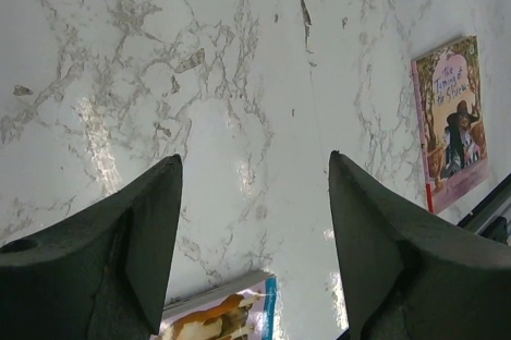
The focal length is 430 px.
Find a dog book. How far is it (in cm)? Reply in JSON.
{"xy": [447, 73], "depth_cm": 50.8}
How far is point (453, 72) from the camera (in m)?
0.515
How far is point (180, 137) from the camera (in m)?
0.291
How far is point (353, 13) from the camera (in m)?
0.401
